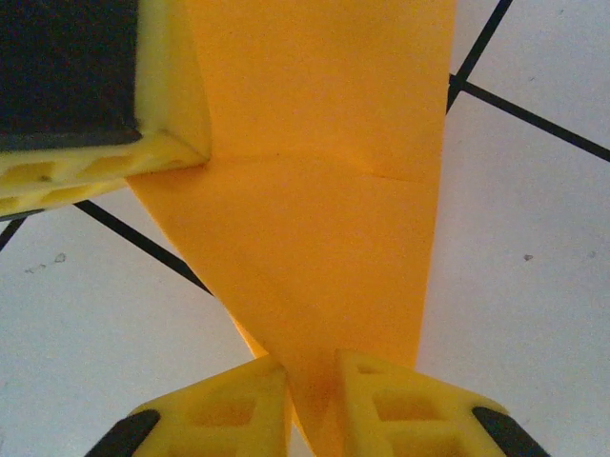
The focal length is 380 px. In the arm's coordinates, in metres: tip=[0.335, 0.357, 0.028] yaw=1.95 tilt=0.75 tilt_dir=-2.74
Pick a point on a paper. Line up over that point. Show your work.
Paper: pixel (324, 190)
Going straight down, the gripper lands at: (313, 369)
Offset right in the image ≈ 0.004 m
Offset up in the image ≈ 0.051 m
Image right, in the arm's axes = (cos(yaw), sin(yaw)) = (cos(1.95), sin(1.95)) = (-0.370, 0.929)
Image up, in the arm's axes = (-sin(yaw), cos(yaw)) = (-0.929, -0.370)
Move = offset right · image right + offset up · image up = 0.004 · (-0.370, 0.929) + 0.051 · (-0.929, -0.370) = (-0.049, -0.015) m
Target = tip + move = (0.335, 0.357) + (-0.049, -0.015) = (0.286, 0.342) m
Length of the move = √((-0.049)² + (-0.015)²) = 0.051 m
Lined up before the move (within 0.02 m)? 0.051 ≥ 0.02, so no
